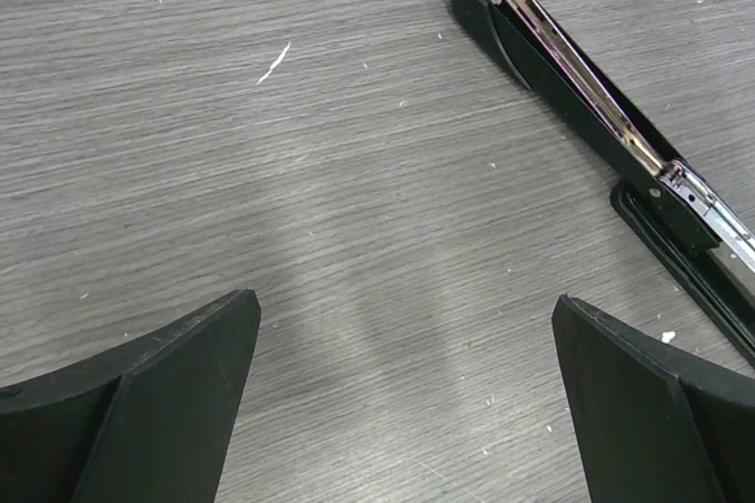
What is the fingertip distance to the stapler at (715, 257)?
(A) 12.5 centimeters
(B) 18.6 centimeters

B

